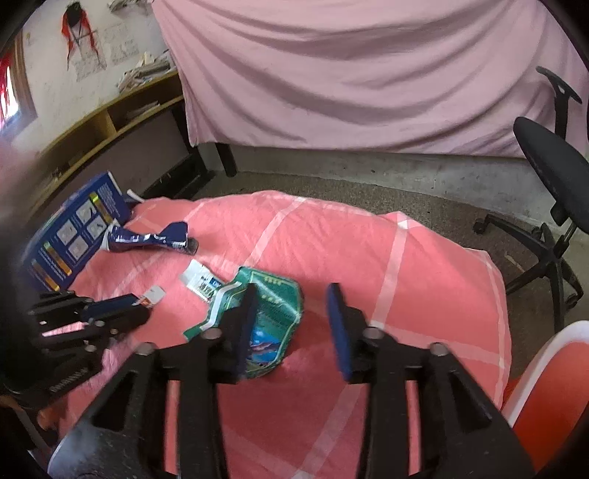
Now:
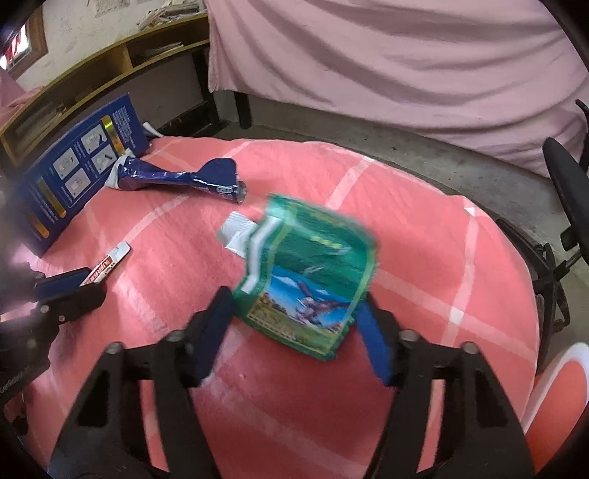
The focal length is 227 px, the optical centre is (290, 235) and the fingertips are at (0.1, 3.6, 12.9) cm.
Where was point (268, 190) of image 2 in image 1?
[212, 242]
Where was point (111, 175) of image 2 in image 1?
[104, 240]
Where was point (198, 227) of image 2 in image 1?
[165, 277]
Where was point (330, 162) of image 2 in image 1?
[261, 210]
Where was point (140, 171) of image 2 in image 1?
[123, 236]
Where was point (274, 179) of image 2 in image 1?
[217, 232]
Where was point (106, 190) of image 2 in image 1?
[101, 252]
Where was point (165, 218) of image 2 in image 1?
[144, 273]
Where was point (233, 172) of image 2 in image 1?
[185, 232]
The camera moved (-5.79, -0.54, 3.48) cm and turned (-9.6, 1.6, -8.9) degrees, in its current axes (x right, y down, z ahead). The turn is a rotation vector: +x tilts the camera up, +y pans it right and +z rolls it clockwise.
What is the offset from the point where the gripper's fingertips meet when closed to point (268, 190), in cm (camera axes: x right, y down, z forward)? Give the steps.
In image 1: (212, 242)
Lens distortion: small
With the camera's turn undone = (212, 242) rotated by (9.6, -1.6, 8.9) degrees = (207, 191)
Shift in x = 207 − 268 = -61 px
Pixels from centre = 207 − 290 = -83 px
Depth = (focal length × move right − pixels from centre × move ahead) / shift = (227 × (-5.79) − (-83) × 3.48) / (-61) = (-1314.33 − (-288.84)) / (-61) = -1025.49 / (-61) = 16.8 cm
Right of the camera = (x − centre x) × depth / focal length = (268 − 290) × 16.8 / 227 = -1.6 cm
Down from the camera = (y − centre y) × depth / focal length = (190 − 235) × 16.8 / 227 = -3.3 cm
Offset = (right, down, depth) − fingertips = (-1.6, -3.3, 16.8) − (0.1, 3.6, 12.9) = (-1.7, -6.9, 3.9) cm
Would closing now pinch that exact spot? no
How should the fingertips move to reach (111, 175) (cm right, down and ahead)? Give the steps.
In image 1: (104, 240)
Lens distortion: too large to triangulate
Depth by eye ≈ 16.1 cm
Right of the camera ≈ -17.1 cm
Down from the camera ≈ -5.7 cm
Offset = (right, down, depth) − fingertips = (-17.1, -5.7, 16.1) − (0.1, 3.6, 12.9) = (-17.2, -9.3, 3.2) cm
Would closing now pinch that exact spot? no
